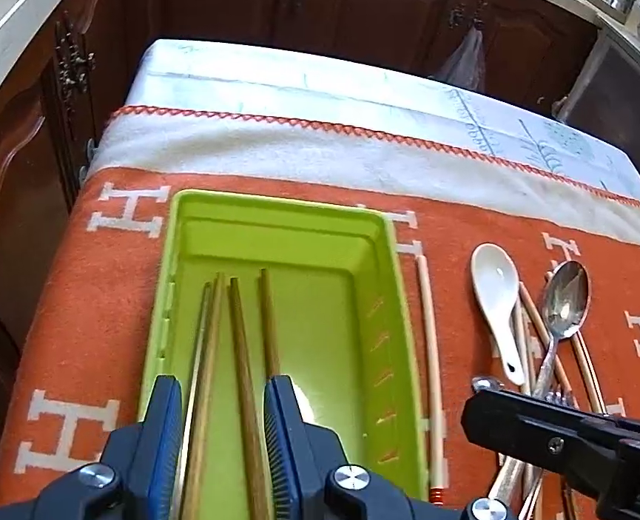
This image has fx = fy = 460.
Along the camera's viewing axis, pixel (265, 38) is 85.0 cm out.
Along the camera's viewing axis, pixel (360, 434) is 21.8 cm out.
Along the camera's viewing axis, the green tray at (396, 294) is 22.3 cm out.
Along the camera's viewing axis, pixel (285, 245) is 25.8 cm out.
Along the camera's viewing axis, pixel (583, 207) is 41.2 cm out.
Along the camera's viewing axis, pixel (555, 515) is 21.7 cm out.
